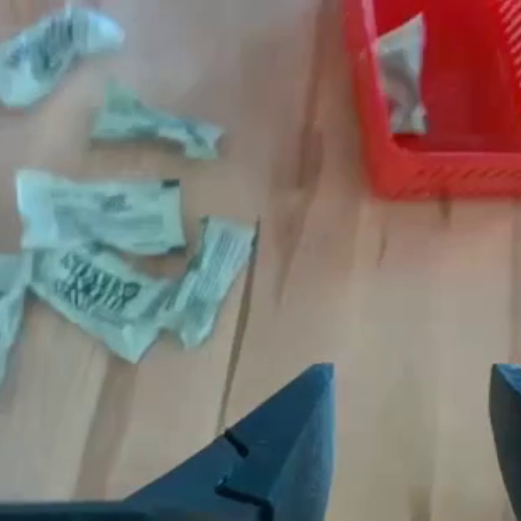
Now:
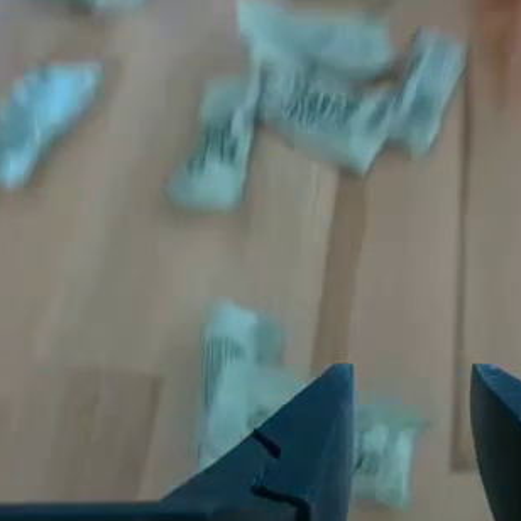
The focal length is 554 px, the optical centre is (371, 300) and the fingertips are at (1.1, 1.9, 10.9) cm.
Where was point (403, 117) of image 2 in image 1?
[177, 312]
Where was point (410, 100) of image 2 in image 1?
[186, 295]
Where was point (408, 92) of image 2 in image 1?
[186, 285]
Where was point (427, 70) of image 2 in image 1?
[208, 264]
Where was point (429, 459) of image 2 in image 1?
out of view
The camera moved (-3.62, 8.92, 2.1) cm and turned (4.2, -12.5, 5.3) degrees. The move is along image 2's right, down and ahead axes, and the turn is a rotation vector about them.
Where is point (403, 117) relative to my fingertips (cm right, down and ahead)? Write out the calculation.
Match in image 1: (177, 312)
Lens distortion: small
Without the rotation = (177, 312) rotated by (-4.2, 12.5, -5.3) degrees = (308, 363)
Parallax in y = 363 - 117 = 246 px
Pixels from centre = 363 - 300 = 63 px
Depth = (focal length * move down - pixels from centre * move ahead) / parallax = (554 * 8.92 - 63 * 2.1) / 246 = (4941.68 - 132.3) / 246 = 4809.38 / 246 = 19.6 cm
Right of the camera = (x - centre x) * depth / focal length = (403 - 371) * 19.6 / 554 = 1.1 cm
Down from the camera = (y - centre y) * depth / focal length = (117 - 300) * 19.6 / 554 = -6.5 cm
Offset = (right, down, depth) - fingertips = (1.1, -6.5, 19.6) - (1.1, 1.9, 10.9) = (0.0, -8.4, 8.7) cm
Would closing now pinch that exact spot? no
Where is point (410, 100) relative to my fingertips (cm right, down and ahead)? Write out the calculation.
Match in image 1: (186, 295)
Lens distortion: small
Without the rotation = (186, 295) rotated by (-4.2, 12.5, -5.3) degrees = (315, 346)
Parallax in y = 346 - 100 = 246 px
Pixels from centre = 346 - 300 = 46 px
Depth = (focal length * move down - pixels from centre * move ahead) / parallax = (554 * 8.92 - 46 * 2.1) / 246 = (4941.68 - 96.6) / 246 = 4845.08 / 246 = 19.7 cm
Right of the camera = (x - centre x) * depth / focal length = (410 - 371) * 19.7 / 554 = 1.4 cm
Down from the camera = (y - centre y) * depth / focal length = (100 - 300) * 19.7 / 554 = -7.1 cm
Offset = (right, down, depth) - fingertips = (1.4, -7.1, 19.7) - (1.1, 1.9, 10.9) = (0.3, -9.0, 8.8) cm
Would closing now pinch that exact spot? no
